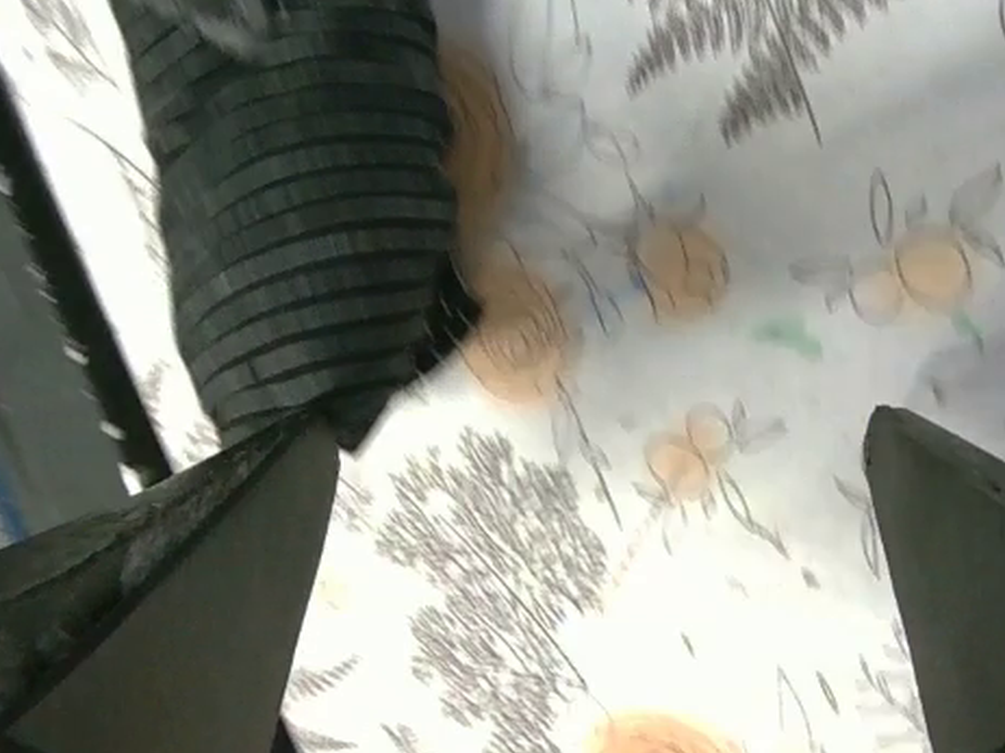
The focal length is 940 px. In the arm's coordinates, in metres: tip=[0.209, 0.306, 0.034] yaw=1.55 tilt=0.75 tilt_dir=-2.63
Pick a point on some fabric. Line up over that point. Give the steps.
Fabric: pixel (988, 83)
Where the gripper would land: (672, 375)
Error right in the image ~ 0.051 m
Error up in the image ~ 0.053 m
Image right, in the arm's axes = (cos(yaw), sin(yaw)) = (cos(1.55), sin(1.55)) = (0.021, 1.000)
Image up, in the arm's axes = (-sin(yaw), cos(yaw)) = (-1.000, 0.021)
Move = error right * image right + error up * image up = 0.051 * (0.021, 1.000) + 0.053 * (-1.000, 0.021) = (-0.052, 0.052) m
New position = tip + move = (0.209, 0.306) + (-0.052, 0.052) = (0.157, 0.358) m
Length of the move = sqrt((-0.052)**2 + 0.052**2) = 0.074 m
Lined up before moving (within 0.02 m)? 0.074 >= 0.02, so no
